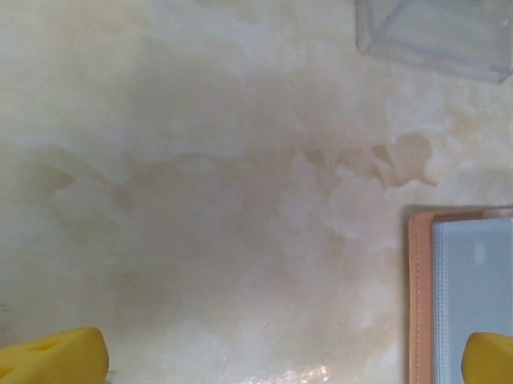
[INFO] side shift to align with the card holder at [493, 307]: 4.4 inches to the right
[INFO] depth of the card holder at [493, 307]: 7.5 inches
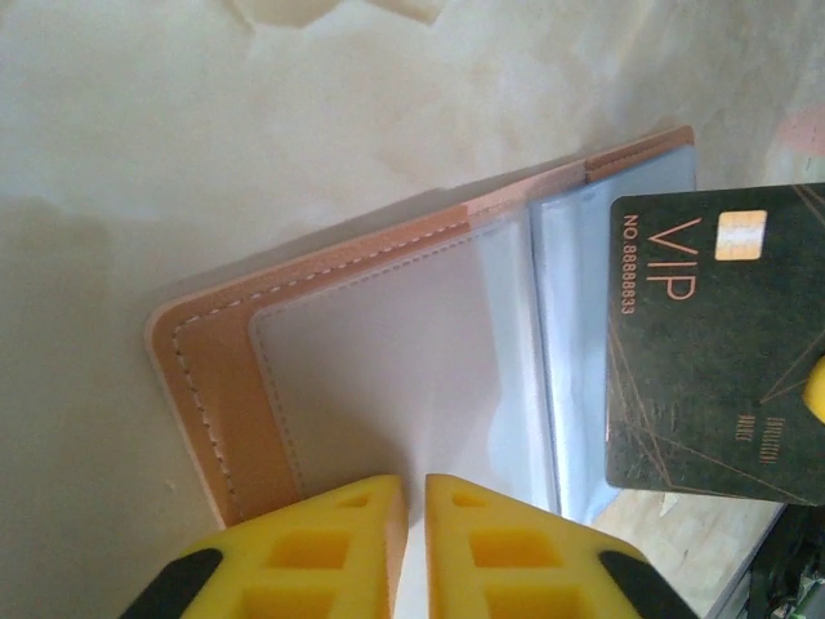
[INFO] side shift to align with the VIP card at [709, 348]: 2.9 inches to the right
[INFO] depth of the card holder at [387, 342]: 3.6 inches
